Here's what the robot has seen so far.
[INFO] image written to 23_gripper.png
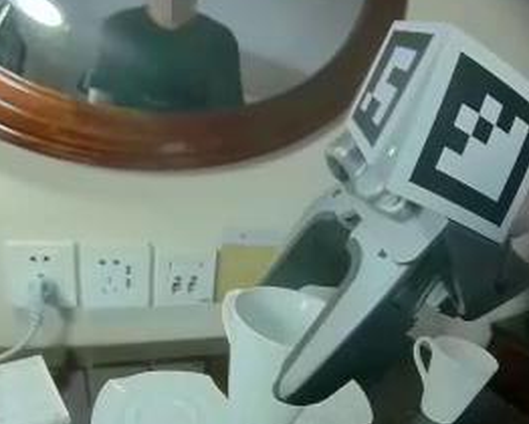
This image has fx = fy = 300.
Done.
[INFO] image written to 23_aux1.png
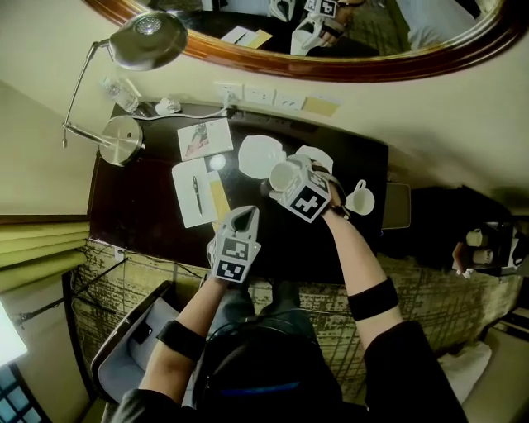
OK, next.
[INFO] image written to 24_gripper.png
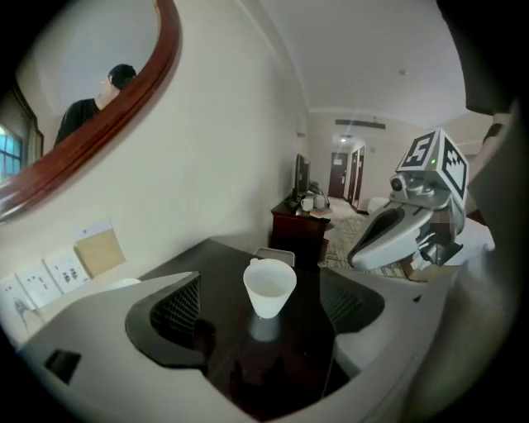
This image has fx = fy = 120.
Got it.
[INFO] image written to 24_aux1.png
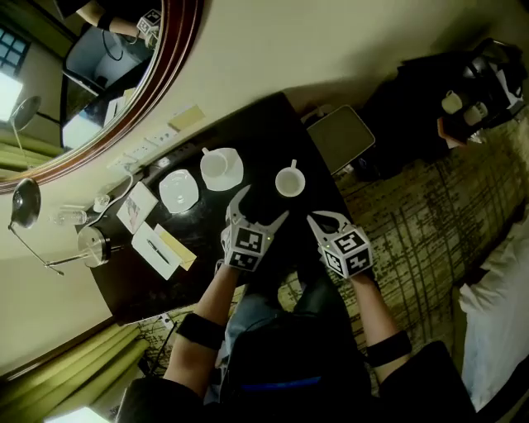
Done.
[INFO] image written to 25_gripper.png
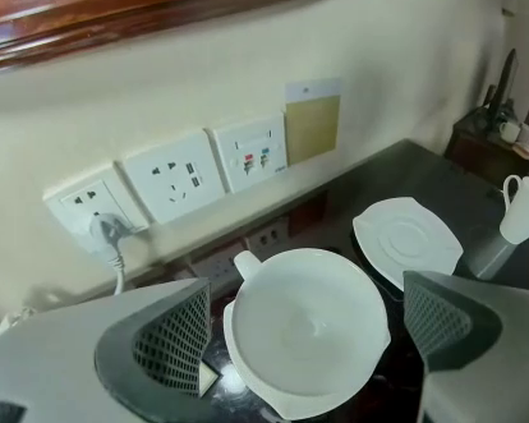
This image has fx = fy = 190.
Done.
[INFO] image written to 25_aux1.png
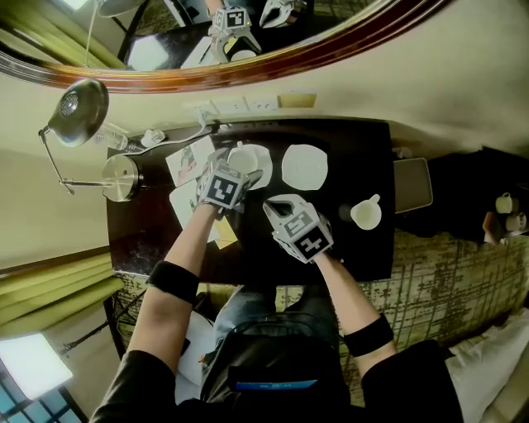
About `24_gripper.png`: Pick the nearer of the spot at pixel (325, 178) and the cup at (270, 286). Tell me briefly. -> The cup at (270, 286) is nearer the lens.
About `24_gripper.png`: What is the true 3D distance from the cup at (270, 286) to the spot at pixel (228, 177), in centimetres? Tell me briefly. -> Roughly 47.9 cm in a straight line.
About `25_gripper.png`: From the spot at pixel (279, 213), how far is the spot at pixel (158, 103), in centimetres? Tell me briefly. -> Just about 21.4 cm.
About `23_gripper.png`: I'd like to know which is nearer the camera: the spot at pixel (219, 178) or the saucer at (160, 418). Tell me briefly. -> The saucer at (160, 418) is closer.
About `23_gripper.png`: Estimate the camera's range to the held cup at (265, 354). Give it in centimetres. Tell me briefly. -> Looks like 15.1 cm.
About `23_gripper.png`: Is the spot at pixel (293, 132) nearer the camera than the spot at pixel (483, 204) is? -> no
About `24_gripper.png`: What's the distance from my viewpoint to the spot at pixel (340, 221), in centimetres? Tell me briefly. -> It's roughly 266.6 cm from the lens.
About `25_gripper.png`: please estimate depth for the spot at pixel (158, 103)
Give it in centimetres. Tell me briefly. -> That's 15.7 cm.
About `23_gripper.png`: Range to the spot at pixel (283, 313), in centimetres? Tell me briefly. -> The spot at pixel (283, 313) sits about 21.2 cm away.
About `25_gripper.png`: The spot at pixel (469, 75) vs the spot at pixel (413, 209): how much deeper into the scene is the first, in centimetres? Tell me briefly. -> Roughly 20.8 cm.
